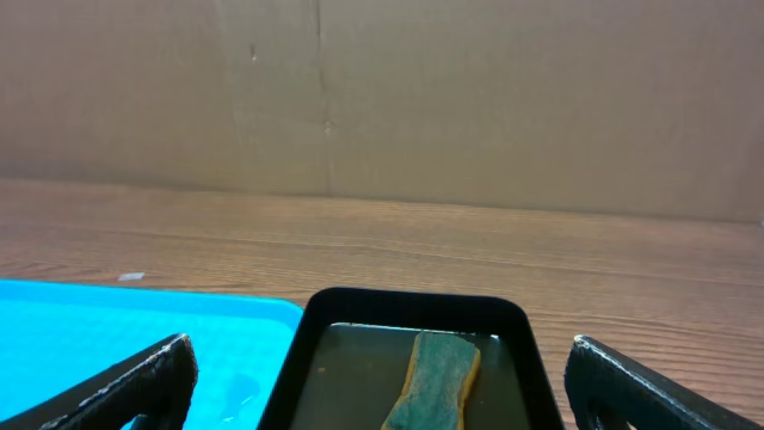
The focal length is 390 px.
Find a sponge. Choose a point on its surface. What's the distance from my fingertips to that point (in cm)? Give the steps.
Where the fingertips would meet: at (377, 355), depth ≈ 9.5 cm
Sponge: at (431, 376), depth ≈ 28.3 cm
Ahead = object depth - fingertip depth = 28.3 - 9.5 = 18.8 cm
Right of the fingertips ≈ 3.9 cm
Down from the fingertips ≈ 8.5 cm
Distance = √(ahead² + right² + down²) = √(18.8² + 3.9² + 8.5²) = 21.0 cm
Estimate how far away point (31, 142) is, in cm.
70.2
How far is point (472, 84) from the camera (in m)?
0.554
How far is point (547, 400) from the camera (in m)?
0.255
